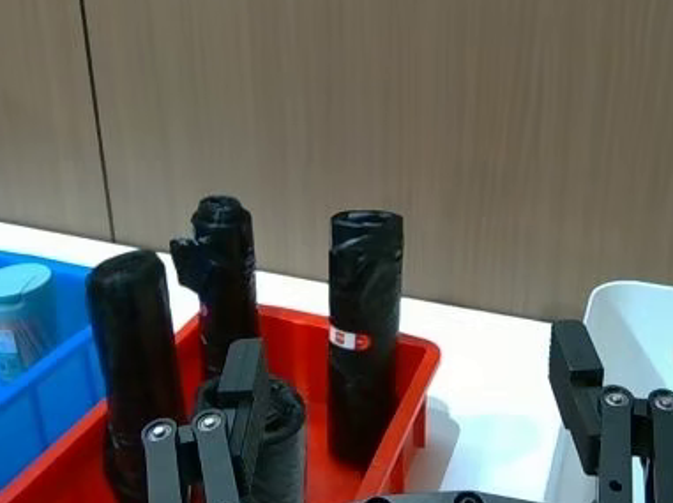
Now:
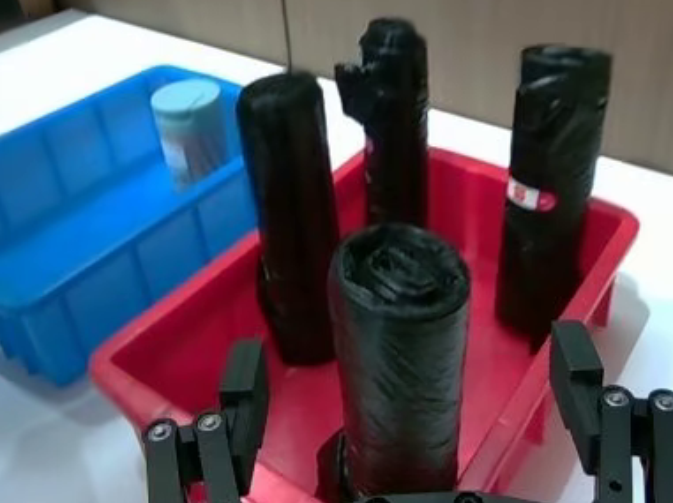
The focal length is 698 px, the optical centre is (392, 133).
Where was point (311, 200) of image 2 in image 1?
[156, 366]
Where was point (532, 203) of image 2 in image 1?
[351, 345]
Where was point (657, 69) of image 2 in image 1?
[445, 219]
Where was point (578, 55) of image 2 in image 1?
[377, 217]
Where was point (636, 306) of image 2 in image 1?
[449, 425]
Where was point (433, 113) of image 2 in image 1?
[259, 275]
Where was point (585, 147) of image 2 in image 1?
[389, 292]
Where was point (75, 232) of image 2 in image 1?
out of view
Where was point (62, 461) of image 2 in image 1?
out of view
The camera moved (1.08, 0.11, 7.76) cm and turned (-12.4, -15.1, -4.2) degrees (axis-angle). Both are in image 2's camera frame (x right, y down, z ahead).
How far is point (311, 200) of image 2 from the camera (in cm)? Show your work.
Match in image 1: (156, 366)
Lens distortion: small
Without the rotation = (156, 366) rotated by (12.4, 15.1, 4.2) degrees = (345, 189)
Disparity in x = 345 - 311 = 34 px
Pixels from centre = 345 - 392 = -47 px
Depth = (focal length · move right - pixels from centre · move ahead) / disparity = (698 · 1.08 - (-47) · 7.76) / 34 = (753.84 - (-364.72)) / 34 = 1118.56 / 34 = 32.9 cm
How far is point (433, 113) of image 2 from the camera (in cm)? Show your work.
Match in image 1: (259, 275)
Lens distortion: small
Without the rotation = (259, 275) rotated by (12.4, 15.1, 4.2) degrees = (442, 117)
Disparity in x = 442 - 433 = 9 px, too small to triangulate
Depth ≈ 65.0 cm
